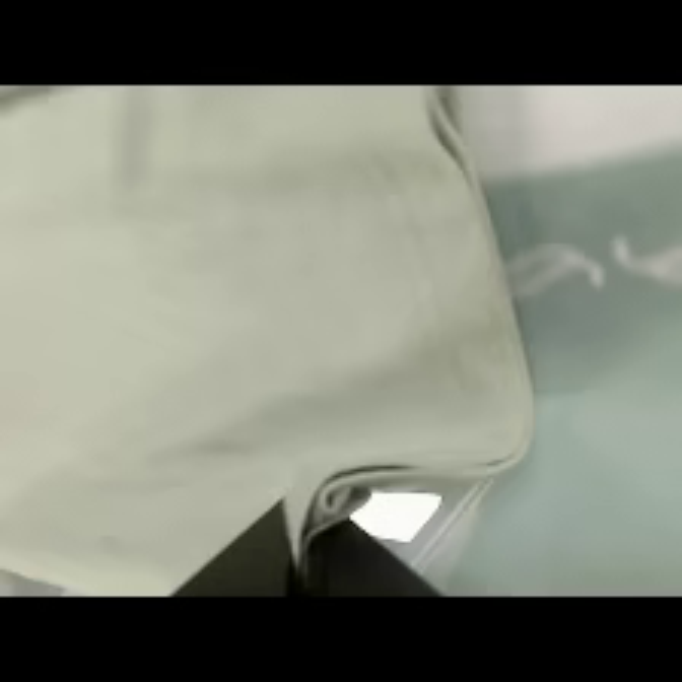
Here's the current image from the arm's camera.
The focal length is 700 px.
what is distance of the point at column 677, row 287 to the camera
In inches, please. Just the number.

5.7

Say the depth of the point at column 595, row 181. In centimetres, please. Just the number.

14.7

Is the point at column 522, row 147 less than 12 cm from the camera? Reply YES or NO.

NO

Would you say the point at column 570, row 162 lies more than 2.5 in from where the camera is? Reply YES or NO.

YES

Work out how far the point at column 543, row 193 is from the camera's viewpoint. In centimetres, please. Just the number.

15.5

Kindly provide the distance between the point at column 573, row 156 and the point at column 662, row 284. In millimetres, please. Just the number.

33

